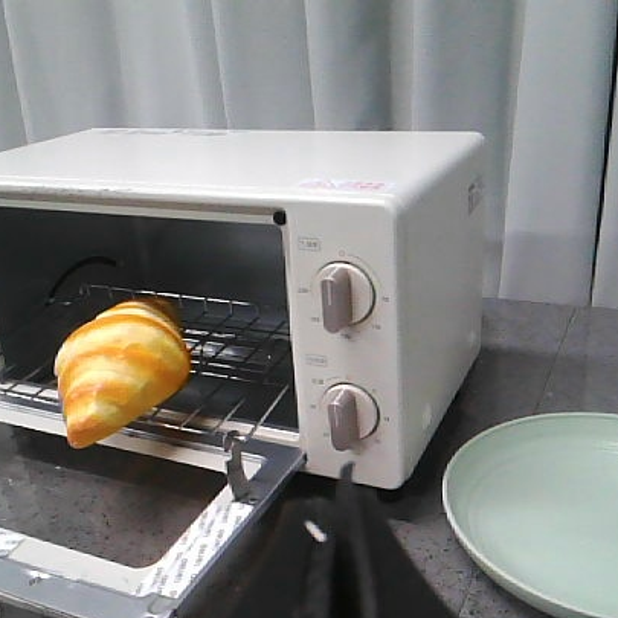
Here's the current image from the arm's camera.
need width of the bread
Measure in mm. Tell me briefly. Answer: About 83 mm, judging by the image.
Range to the bread, in mm? Tell me briefly. Answer: Somewhere near 443 mm.
